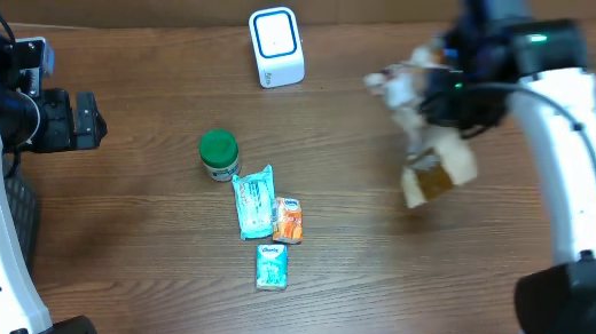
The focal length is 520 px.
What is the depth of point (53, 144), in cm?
58.0
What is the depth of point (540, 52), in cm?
48.8
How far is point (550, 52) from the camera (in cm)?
48.8
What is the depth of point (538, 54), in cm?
48.7
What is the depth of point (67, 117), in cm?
58.0
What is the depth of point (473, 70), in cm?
60.8
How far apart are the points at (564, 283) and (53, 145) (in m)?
0.529
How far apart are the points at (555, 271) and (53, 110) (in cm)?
53.3
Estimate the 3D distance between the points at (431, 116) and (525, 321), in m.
0.275
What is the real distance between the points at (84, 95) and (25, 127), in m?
0.093
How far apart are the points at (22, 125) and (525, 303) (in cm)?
53.0
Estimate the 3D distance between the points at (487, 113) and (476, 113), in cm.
3.8
